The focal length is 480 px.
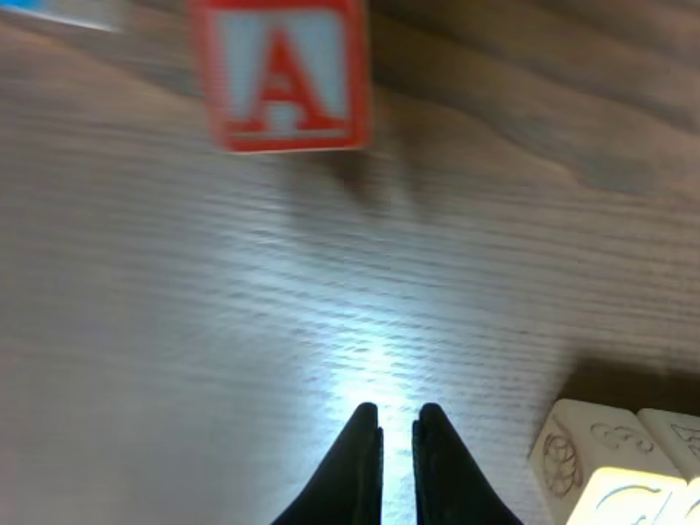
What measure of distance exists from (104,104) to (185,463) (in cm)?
11.3

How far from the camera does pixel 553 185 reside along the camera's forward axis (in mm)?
125

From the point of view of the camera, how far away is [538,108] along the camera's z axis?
118 mm

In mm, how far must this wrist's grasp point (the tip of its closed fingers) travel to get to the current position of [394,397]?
58

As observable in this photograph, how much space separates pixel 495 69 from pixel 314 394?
0.108 m

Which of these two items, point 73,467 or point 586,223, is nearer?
point 586,223

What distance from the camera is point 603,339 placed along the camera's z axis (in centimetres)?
14.2

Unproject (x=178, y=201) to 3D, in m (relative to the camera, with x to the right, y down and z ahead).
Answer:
(-0.045, -0.016, 0.130)

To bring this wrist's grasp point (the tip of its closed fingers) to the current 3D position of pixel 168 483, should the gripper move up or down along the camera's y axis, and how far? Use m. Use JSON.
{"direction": "down", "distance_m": 0.041}

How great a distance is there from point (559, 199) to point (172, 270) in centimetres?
11.0

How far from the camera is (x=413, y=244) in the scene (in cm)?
13.2

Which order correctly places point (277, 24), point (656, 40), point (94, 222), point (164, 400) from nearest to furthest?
1. point (277, 24)
2. point (656, 40)
3. point (94, 222)
4. point (164, 400)

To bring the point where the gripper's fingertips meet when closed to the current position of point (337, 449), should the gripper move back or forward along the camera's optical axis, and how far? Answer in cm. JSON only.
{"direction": "back", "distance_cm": 2.1}

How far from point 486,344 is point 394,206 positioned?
53 millimetres

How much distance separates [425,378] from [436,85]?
87 mm

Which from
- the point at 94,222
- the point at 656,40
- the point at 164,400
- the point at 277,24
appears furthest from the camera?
the point at 164,400

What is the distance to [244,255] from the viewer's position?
135mm

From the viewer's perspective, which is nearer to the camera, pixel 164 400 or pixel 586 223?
pixel 586 223

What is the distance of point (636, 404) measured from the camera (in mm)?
150

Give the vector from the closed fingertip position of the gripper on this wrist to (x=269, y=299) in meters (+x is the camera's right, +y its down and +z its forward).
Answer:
(-0.031, -0.023, 0.045)

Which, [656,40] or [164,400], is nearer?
[656,40]

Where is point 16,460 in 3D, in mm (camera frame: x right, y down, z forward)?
(-107, 64, 163)

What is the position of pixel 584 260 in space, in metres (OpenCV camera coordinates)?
(0.069, -0.001, 0.133)

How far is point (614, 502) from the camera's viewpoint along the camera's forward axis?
0.418ft

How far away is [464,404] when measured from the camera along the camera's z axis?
0.499ft

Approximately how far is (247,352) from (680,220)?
0.437 ft

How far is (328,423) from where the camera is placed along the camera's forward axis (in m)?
0.155
